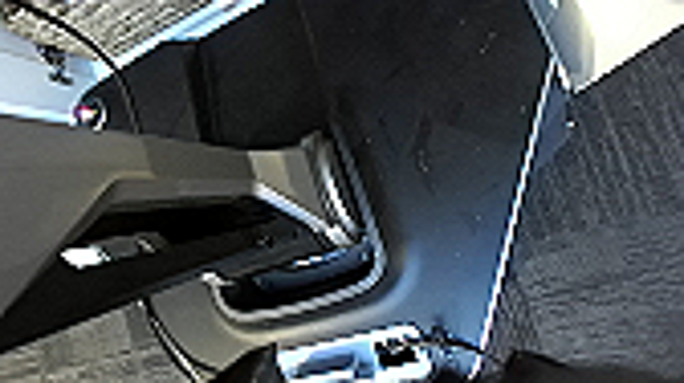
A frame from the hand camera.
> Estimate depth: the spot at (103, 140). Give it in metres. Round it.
Its depth is about 0.15 m.
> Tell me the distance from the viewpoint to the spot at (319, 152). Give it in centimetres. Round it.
Its depth is about 34 cm.
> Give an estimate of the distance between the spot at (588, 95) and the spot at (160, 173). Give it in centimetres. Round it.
It comes to 68 cm.
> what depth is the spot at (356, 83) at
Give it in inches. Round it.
It's roughly 16 in from the lens.
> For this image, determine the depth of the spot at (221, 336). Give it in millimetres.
434 mm, roughly.
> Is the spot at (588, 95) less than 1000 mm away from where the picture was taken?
Yes
